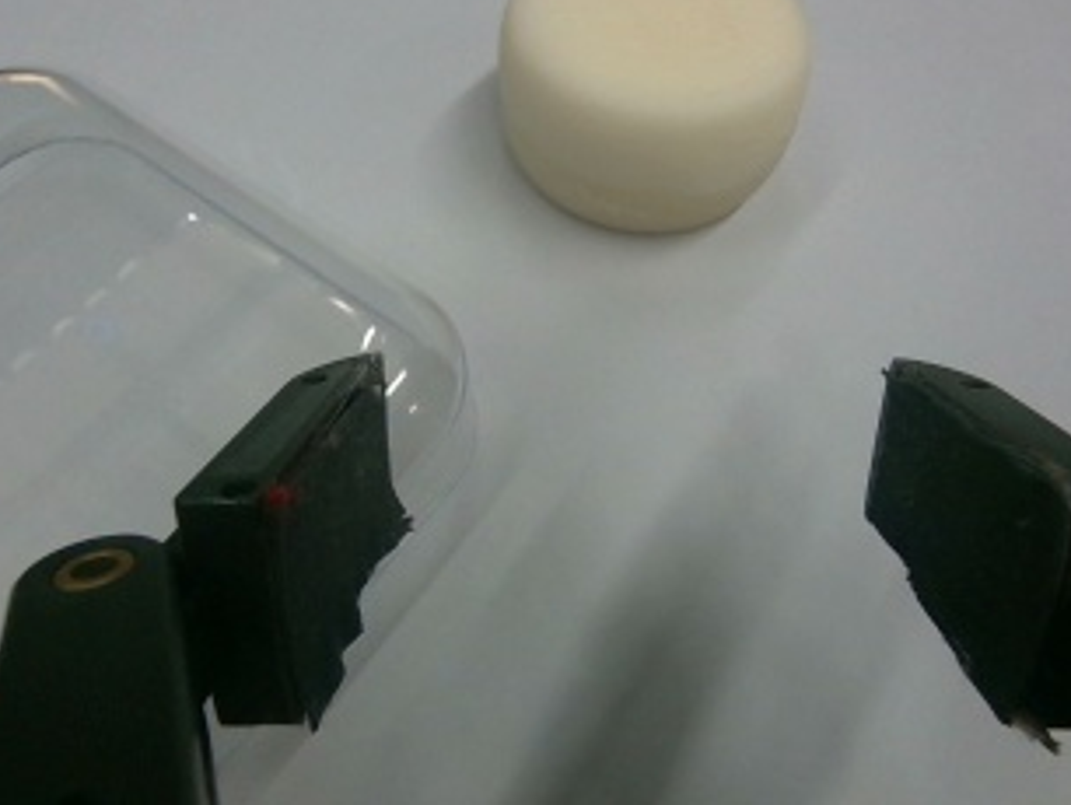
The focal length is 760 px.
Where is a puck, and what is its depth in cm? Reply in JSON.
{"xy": [656, 85], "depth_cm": 14.2}
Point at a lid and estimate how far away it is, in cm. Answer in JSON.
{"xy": [47, 316], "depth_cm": 15.7}
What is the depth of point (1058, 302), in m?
0.167
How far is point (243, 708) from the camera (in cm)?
7.2
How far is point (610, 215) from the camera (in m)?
0.161
